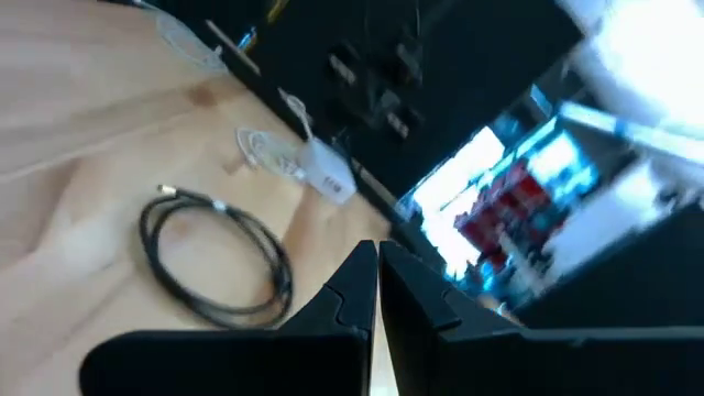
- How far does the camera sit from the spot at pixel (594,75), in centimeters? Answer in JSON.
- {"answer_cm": 324.4}
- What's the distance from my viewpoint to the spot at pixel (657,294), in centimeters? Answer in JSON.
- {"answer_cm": 150.4}
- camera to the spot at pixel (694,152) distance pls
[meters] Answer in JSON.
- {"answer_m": 2.933}
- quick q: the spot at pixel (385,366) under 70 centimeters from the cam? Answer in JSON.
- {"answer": true}
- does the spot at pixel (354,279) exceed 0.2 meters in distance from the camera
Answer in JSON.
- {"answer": false}
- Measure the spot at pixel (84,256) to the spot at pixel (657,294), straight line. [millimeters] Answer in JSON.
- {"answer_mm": 1991}
